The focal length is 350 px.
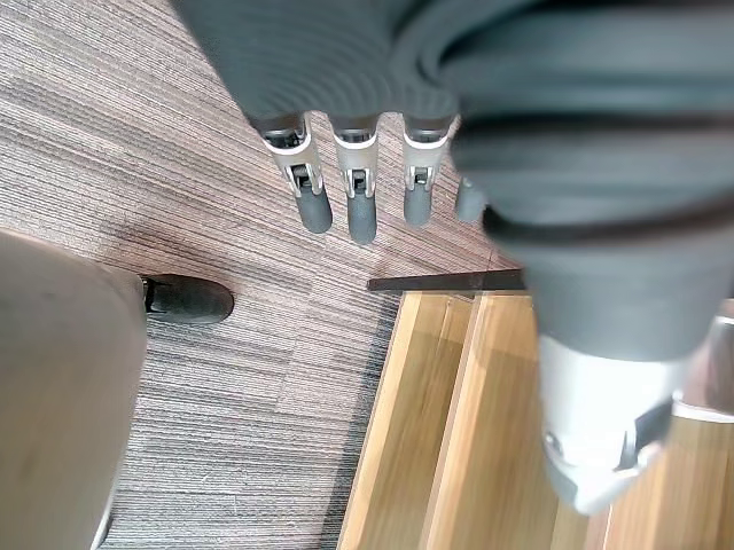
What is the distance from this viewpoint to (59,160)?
17.41 inches

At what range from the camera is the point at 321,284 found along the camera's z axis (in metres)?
0.597

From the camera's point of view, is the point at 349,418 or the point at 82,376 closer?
the point at 82,376

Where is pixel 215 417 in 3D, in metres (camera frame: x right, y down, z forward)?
(-0.244, 0.201, 0.521)

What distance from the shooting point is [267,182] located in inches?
21.90

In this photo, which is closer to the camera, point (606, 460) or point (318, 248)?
point (606, 460)

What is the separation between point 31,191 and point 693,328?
2.055 ft

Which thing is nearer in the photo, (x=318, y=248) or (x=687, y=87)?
(x=687, y=87)

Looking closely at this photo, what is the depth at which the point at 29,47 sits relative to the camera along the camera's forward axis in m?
0.428

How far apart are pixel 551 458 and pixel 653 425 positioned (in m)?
0.024

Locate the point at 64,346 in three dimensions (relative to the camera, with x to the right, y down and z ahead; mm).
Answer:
(-125, 25, 138)

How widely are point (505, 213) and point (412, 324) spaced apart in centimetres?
50.9

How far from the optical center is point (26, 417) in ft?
0.375

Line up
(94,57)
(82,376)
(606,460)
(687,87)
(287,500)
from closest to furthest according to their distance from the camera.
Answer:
(687,87) → (606,460) → (82,376) → (94,57) → (287,500)

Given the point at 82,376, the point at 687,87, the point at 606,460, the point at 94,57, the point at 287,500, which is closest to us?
the point at 687,87

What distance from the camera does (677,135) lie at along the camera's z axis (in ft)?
0.137

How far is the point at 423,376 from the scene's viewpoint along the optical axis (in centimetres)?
56.1

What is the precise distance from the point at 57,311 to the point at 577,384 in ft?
0.609

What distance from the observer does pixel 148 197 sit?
48.4cm

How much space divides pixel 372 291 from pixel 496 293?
0.920 feet

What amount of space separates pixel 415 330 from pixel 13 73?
0.639 metres

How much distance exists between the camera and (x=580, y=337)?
62mm

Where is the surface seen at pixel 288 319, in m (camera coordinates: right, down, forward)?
(-0.147, 0.057, 0.571)
